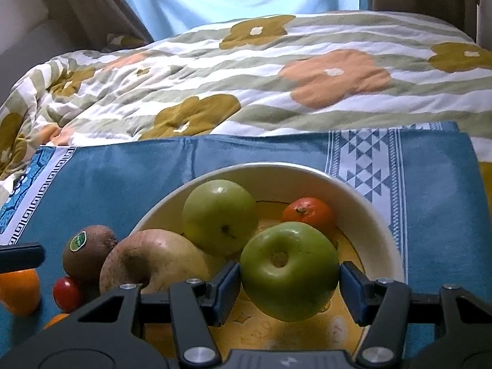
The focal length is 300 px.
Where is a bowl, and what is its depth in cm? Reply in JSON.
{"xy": [373, 222], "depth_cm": 19.0}
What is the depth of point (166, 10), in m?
1.35
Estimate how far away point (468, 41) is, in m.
0.79
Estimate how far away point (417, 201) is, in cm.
22.8
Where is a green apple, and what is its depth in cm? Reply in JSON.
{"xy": [290, 271], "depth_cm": 12.8}
